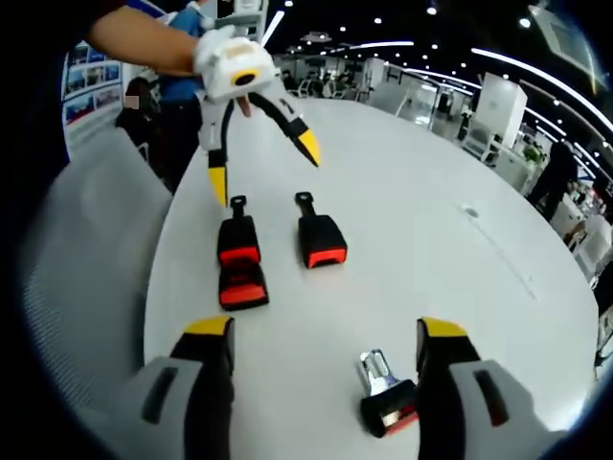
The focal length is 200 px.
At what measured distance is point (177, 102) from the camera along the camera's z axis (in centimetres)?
77.4

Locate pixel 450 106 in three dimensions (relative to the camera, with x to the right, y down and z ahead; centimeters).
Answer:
(370.0, -346.5, 380.2)

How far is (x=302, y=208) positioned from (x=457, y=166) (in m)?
0.659

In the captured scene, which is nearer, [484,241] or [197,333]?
[197,333]

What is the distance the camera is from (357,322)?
0.197m

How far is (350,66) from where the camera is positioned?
4.319 meters

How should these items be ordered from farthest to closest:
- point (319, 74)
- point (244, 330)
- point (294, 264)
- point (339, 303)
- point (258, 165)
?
point (319, 74)
point (258, 165)
point (294, 264)
point (339, 303)
point (244, 330)

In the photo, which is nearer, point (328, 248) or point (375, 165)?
point (328, 248)

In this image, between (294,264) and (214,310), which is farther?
(294,264)

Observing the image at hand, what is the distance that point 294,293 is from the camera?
218mm

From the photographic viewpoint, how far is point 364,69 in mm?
4308

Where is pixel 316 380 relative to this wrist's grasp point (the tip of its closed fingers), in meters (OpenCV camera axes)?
(-0.003, 0.074, 0.025)

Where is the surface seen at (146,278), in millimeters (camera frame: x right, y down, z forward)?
(-261, 69, 225)

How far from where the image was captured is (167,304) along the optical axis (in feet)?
0.610

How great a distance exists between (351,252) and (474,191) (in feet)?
1.652

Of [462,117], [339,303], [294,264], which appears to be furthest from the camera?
[462,117]

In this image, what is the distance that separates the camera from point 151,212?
280 millimetres

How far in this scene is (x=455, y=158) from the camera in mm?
670

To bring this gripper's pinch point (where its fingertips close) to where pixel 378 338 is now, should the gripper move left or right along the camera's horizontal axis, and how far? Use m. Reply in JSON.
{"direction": "right", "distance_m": 0.062}

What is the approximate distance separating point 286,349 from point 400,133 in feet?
3.108

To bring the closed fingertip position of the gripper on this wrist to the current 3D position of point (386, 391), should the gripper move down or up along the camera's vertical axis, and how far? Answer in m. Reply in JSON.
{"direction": "down", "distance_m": 0.071}

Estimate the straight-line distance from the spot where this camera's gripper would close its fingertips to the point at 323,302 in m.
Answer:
0.088

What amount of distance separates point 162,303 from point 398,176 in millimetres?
521

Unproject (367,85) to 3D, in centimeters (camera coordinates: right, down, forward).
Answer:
(149.1, -425.0, 456.6)

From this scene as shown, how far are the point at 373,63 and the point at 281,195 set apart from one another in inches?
251.73

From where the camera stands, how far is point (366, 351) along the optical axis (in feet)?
0.568

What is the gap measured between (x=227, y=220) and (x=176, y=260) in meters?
0.096
